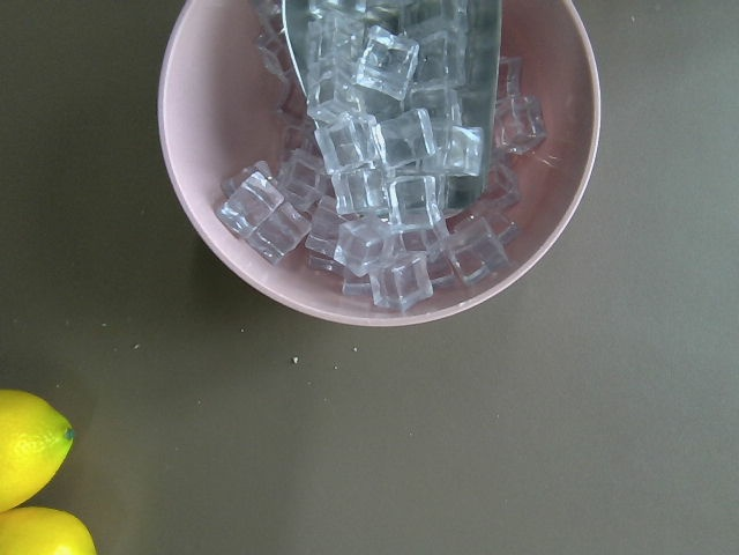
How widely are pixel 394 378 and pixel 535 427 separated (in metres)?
0.09

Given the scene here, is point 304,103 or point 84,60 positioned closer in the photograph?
point 304,103

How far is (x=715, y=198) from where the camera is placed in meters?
0.34

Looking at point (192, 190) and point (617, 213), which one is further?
point (617, 213)

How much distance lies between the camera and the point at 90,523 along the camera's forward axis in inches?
12.76

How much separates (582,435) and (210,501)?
23.1cm

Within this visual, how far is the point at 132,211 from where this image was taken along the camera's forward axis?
0.34m

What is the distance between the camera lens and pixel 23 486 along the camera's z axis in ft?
0.92

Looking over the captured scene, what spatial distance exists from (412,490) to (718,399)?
0.20 meters

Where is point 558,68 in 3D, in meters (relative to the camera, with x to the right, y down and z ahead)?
(0.092, -0.102, 0.262)

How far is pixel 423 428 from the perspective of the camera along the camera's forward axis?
0.33 meters

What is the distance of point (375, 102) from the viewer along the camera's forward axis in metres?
0.25

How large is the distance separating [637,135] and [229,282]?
27.3 centimetres

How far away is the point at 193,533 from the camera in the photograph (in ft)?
1.06

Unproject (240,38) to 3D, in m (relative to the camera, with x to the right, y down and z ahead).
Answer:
(-0.068, -0.124, 0.279)

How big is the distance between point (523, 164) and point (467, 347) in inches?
4.50

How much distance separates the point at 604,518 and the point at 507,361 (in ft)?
0.37

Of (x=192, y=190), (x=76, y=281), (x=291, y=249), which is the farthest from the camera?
(x=76, y=281)

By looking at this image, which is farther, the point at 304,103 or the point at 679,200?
the point at 679,200

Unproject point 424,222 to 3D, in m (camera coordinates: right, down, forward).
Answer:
(0.025, -0.025, 0.251)

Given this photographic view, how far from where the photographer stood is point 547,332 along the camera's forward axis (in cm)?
33.1

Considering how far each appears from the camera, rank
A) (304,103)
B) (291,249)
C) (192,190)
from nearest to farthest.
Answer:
(192,190), (291,249), (304,103)

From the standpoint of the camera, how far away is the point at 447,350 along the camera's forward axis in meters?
0.33
